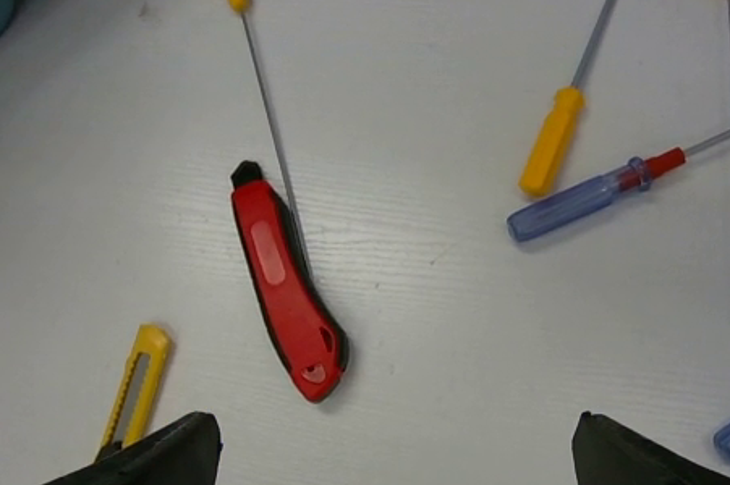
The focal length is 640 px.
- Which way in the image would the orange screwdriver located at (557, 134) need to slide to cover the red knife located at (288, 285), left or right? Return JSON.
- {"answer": "left"}
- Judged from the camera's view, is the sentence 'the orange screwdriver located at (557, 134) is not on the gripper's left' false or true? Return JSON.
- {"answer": "true"}
